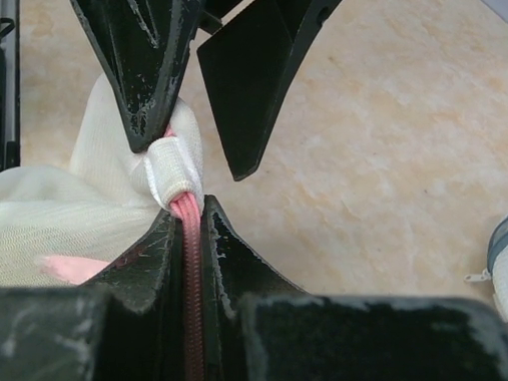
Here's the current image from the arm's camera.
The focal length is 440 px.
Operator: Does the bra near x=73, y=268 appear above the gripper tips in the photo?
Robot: No.
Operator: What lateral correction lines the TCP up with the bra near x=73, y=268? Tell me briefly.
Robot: Maybe 4.1 cm left.
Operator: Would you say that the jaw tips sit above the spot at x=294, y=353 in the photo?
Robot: Yes.
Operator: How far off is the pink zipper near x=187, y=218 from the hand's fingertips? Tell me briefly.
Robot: About 2.9 cm.
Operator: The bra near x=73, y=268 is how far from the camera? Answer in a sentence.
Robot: Its depth is about 14.5 cm.
